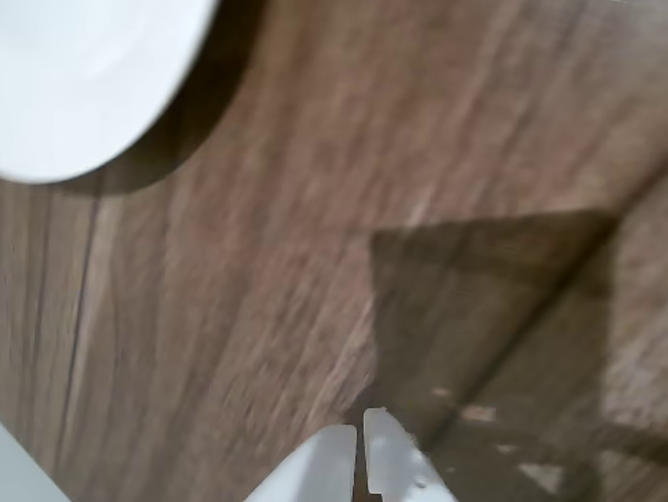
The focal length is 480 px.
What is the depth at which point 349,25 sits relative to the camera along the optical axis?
11.4 centimetres

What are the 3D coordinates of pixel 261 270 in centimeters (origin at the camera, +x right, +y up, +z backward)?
(-2.3, -0.6, -14.6)

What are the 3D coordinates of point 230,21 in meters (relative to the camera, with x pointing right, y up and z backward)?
(-0.028, 0.063, -0.130)

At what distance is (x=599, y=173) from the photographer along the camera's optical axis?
97 mm

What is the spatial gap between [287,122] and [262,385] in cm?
8.5

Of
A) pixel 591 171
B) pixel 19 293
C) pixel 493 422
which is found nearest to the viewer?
pixel 591 171

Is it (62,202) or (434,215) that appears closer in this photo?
(434,215)

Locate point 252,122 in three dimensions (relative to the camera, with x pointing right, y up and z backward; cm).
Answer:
(-2.3, 3.7, -13.4)

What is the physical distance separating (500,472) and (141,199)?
0.14m

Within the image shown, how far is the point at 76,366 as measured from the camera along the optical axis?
21.3 cm

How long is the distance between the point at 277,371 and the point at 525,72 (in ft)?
0.35

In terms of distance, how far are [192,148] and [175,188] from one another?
1.6cm

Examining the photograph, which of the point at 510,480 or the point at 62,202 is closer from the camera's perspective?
the point at 510,480

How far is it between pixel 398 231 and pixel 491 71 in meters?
0.04

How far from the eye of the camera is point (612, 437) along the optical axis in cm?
10.8

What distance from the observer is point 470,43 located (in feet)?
0.34

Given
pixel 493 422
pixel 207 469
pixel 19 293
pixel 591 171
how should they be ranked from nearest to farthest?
pixel 591 171
pixel 493 422
pixel 207 469
pixel 19 293

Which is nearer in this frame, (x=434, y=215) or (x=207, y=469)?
(x=434, y=215)

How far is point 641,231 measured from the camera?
9.6 cm

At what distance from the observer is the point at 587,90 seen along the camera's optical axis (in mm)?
95

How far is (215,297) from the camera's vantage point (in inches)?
6.24

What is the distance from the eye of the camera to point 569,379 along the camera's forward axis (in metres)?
0.11

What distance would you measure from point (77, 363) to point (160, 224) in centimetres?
9.7
